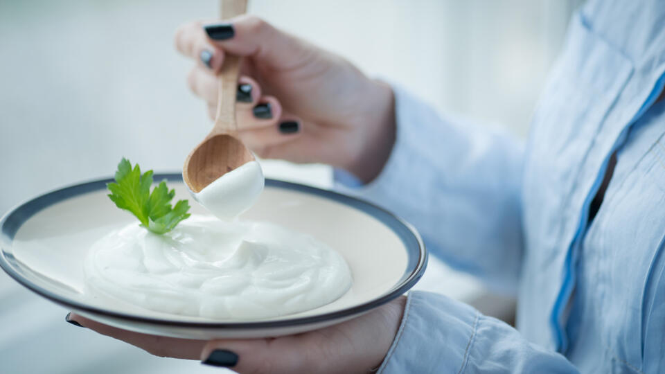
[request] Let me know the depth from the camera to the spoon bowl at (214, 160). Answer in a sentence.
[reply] The z-distance from the camera to the spoon bowl at (214, 160) is 46.2 cm.
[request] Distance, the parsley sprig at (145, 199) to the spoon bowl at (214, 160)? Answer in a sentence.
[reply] The straight-line distance between the parsley sprig at (145, 199) and the spoon bowl at (214, 160) is 6.1 cm.
